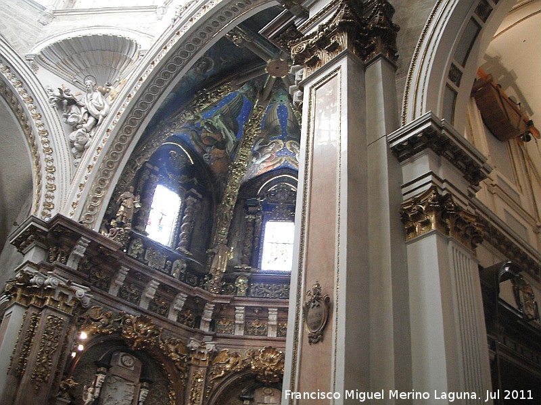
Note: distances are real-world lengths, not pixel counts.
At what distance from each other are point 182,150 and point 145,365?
519 centimetres

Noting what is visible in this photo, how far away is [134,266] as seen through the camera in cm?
1095

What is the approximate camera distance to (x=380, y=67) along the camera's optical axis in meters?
5.45

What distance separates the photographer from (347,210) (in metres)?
4.47

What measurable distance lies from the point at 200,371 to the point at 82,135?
5.53m

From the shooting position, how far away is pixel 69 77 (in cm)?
1220

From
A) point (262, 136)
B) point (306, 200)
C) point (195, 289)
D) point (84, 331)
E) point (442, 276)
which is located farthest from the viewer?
point (262, 136)

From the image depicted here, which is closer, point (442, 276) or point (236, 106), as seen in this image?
point (442, 276)

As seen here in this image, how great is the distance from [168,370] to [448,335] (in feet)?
26.2

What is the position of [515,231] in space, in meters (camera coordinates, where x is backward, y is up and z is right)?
(-8.36, -0.45, 3.78)

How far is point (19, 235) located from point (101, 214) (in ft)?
5.03

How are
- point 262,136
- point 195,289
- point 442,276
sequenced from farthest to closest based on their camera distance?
point 262,136 → point 195,289 → point 442,276

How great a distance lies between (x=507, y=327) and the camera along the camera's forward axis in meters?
6.93

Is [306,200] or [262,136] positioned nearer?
[306,200]

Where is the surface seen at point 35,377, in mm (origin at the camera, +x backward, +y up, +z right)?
(-8695, -2815, -3770)

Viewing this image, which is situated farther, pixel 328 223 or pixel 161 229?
pixel 161 229

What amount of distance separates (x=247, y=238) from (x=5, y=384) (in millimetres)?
6040

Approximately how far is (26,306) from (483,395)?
26.0ft

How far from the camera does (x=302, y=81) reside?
5.99 meters

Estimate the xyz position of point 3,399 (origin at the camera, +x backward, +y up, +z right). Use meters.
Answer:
(-8.41, -3.07, -4.14)

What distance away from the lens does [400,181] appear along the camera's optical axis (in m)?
4.86

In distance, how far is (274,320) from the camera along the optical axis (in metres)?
11.4

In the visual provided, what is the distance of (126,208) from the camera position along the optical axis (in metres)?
11.2
